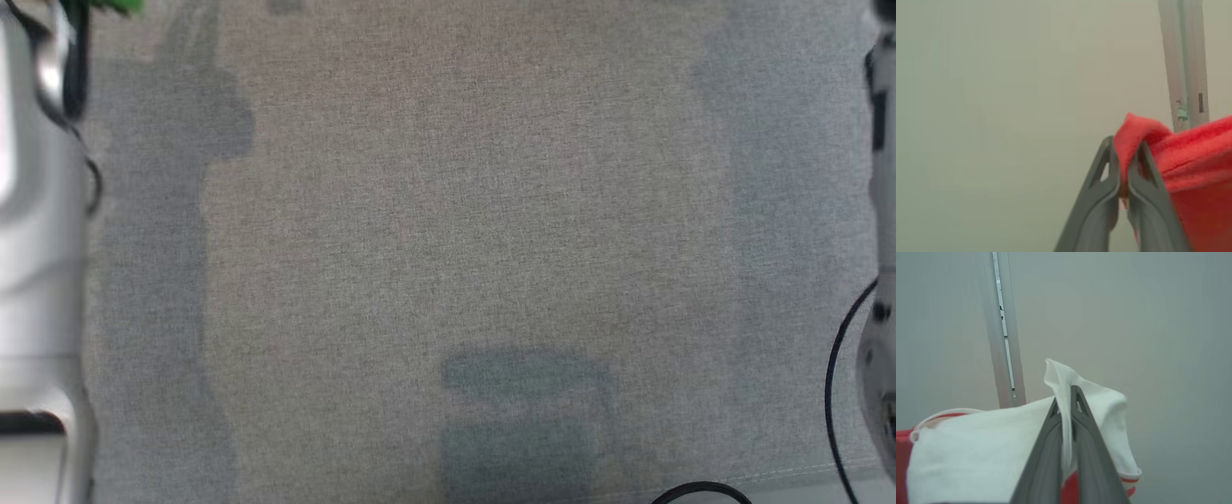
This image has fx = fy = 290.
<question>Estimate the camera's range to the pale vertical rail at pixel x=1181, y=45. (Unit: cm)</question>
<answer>about 41.9 cm</answer>
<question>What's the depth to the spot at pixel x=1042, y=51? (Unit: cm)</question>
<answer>about 41.3 cm</answer>
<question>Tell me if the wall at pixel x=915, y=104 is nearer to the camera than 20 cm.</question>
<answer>no</answer>
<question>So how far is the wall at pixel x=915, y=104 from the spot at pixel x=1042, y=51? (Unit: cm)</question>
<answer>about 18.7 cm</answer>
